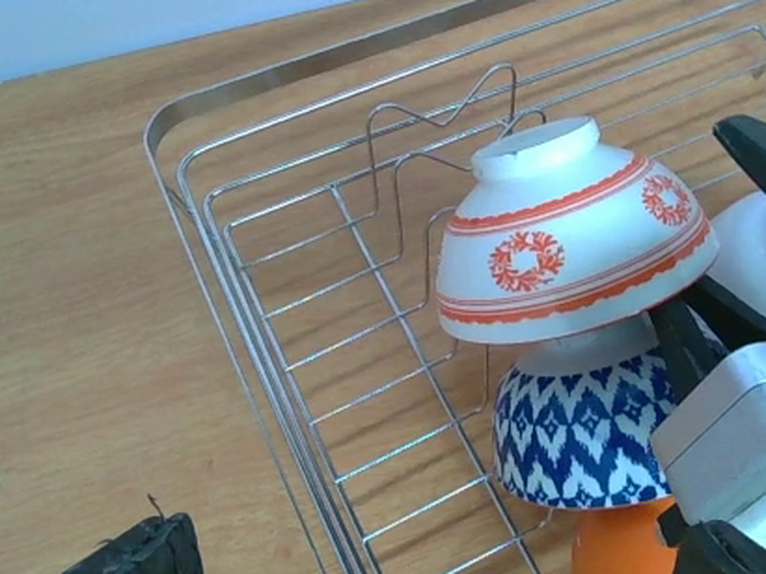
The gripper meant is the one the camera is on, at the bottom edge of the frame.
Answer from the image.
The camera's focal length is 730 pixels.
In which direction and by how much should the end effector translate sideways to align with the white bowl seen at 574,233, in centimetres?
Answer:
right by 4.7
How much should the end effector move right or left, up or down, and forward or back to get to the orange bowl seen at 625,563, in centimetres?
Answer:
right by 6.6, then down by 12.4, then forward by 12.1
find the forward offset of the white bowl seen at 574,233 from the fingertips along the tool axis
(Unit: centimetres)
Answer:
17.0
